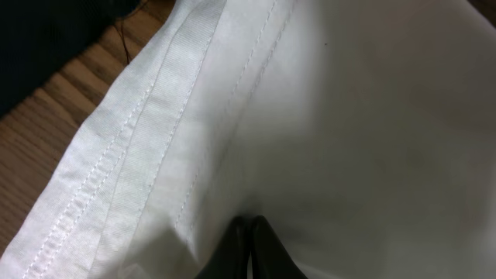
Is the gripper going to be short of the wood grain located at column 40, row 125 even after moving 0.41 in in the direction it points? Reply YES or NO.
YES.
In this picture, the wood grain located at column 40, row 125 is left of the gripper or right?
Left.
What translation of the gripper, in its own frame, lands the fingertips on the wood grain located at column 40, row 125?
Left by 3.2 in; up by 1.3 in; forward by 0.8 in.
